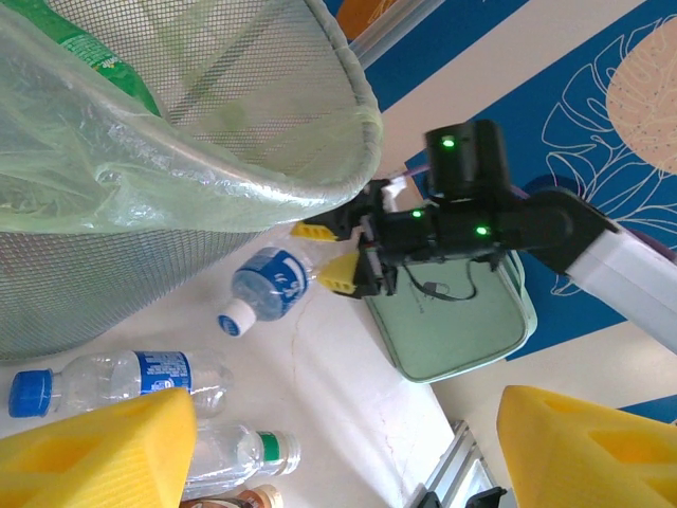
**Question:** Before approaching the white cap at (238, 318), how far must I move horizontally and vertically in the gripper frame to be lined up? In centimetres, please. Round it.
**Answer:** Left 9 centimetres; down 14 centimetres.

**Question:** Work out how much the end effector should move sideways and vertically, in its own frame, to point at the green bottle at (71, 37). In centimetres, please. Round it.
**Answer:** Left 17 centimetres; up 8 centimetres.

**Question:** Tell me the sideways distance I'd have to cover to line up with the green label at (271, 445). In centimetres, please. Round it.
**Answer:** Left 7 centimetres.

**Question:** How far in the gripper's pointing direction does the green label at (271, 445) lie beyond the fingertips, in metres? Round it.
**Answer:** 0.20 metres.

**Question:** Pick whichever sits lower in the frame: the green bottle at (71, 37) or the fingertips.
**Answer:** The fingertips.

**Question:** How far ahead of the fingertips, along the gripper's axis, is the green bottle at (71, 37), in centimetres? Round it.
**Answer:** 22 centimetres.

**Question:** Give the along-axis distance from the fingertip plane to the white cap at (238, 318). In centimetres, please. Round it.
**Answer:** 24 centimetres.

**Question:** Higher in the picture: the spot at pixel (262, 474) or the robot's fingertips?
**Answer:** The robot's fingertips.

